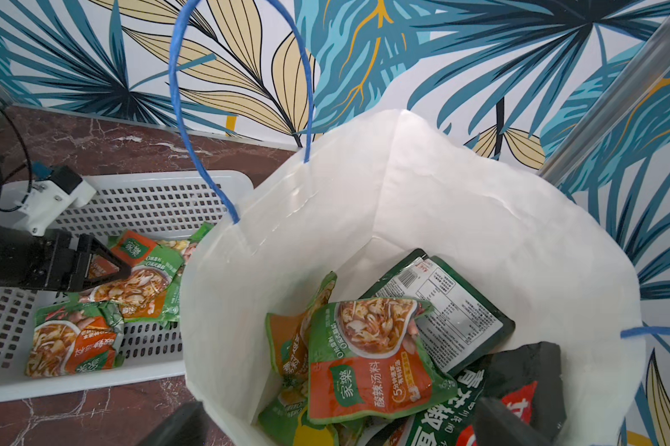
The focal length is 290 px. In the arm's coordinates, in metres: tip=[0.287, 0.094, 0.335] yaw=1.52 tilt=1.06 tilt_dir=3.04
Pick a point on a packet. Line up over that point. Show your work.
Packet: pixel (77, 332)
Going straight down, the gripper lands at: (321, 442)
Gap right in the image ≈ -0.323 m
Gap up in the image ≈ 0.114 m
Image right, in the arm's axes = (cos(yaw), sin(yaw)) = (cos(1.52), sin(1.52)) = (0.051, 0.999)
Image up, in the arm's axes = (-sin(yaw), cos(yaw)) = (-0.999, 0.051)
Move = gap right * image right + gap up * image up = -0.323 * (0.051, 0.999) + 0.114 * (-0.999, 0.051) = (-0.130, -0.317) m
New position = tip + move = (0.287, 0.094) + (-0.130, -0.317) = (0.157, -0.223) m
Distance to move = sqrt((-0.130)^2 + (-0.317)^2) = 0.343 m
Lined up before the move (within 0.02 m)? 0.343 >= 0.02, so no
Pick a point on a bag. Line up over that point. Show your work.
Bag: pixel (389, 192)
Going straight down, the gripper lands at: (321, 442)
Gap right in the image ≈ 0.070 m
Gap up in the image ≈ 0.236 m
Image right, in the arm's axes = (cos(yaw), sin(yaw)) = (cos(1.52), sin(1.52)) = (0.051, 0.999)
Image up, in the arm's axes = (-sin(yaw), cos(yaw)) = (-0.999, 0.051)
Move = gap right * image right + gap up * image up = 0.070 * (0.051, 0.999) + 0.236 * (-0.999, 0.051) = (-0.232, 0.082) m
New position = tip + move = (0.287, 0.094) + (-0.232, 0.082) = (0.055, 0.176) m
Distance to move = sqrt((-0.232)^2 + 0.082^2) = 0.246 m
Lined up before the move (within 0.02 m)? 0.246 >= 0.02, so no
